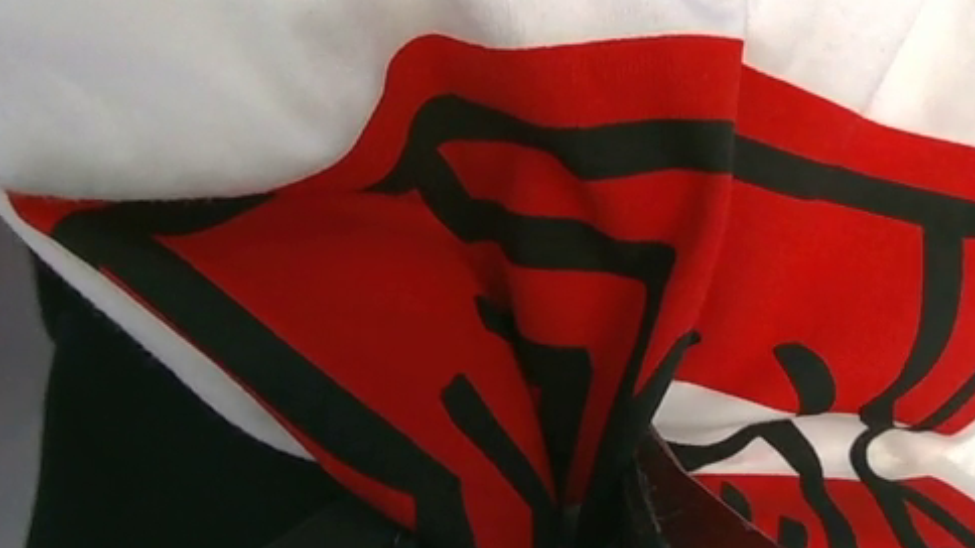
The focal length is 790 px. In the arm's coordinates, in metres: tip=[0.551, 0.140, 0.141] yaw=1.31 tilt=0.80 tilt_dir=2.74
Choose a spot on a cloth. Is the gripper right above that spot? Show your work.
Cloth: pixel (500, 138)
Spot straight below the gripper: (547, 416)
Error right in the image ≈ -0.011 m
Error up in the image ≈ 0.048 m
Image right, in the arm's axes = (cos(yaw), sin(yaw)) = (cos(1.31), sin(1.31)) = (0.258, 0.966)
Image up, in the arm's axes = (-sin(yaw), cos(yaw)) = (-0.966, 0.258)
Move = error right × image right + error up × image up = -0.011 × (0.258, 0.966) + 0.048 × (-0.966, 0.258) = (-0.049, 0.002) m
Goal = tip + move = (0.551, 0.140) + (-0.049, 0.002) = (0.502, 0.142) m
Length of the move = √((-0.049)² + 0.002²) = 0.049 m
Lined up (within 0.02 m)? 0.049 ≥ 0.02, so no
